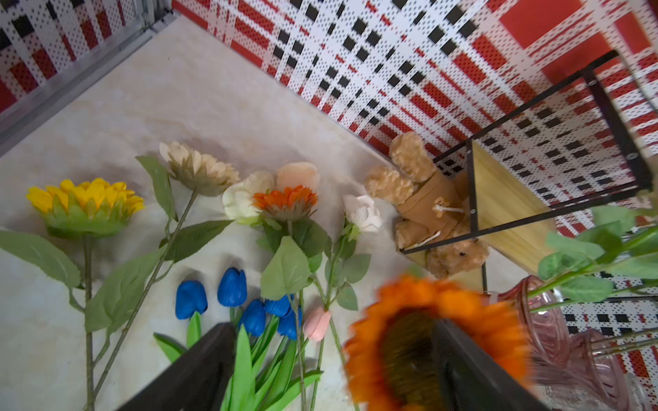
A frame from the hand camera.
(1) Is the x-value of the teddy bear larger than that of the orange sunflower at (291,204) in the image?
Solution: Yes.
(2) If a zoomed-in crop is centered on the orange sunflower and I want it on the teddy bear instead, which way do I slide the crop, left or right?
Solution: Right.
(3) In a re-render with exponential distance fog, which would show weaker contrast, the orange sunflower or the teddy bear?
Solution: The teddy bear.
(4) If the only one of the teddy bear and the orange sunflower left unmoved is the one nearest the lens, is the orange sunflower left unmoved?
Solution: Yes.
